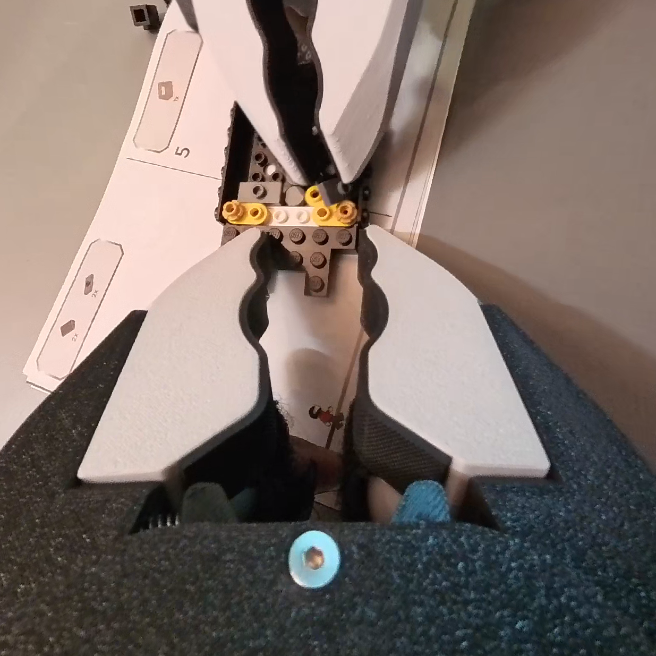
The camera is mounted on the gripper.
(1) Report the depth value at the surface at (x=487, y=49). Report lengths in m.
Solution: roughly 0.146 m
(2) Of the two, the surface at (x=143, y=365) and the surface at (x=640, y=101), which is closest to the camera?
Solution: the surface at (x=143, y=365)
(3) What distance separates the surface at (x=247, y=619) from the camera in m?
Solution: roughly 0.051 m
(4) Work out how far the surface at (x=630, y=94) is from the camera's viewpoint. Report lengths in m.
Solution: roughly 0.135 m
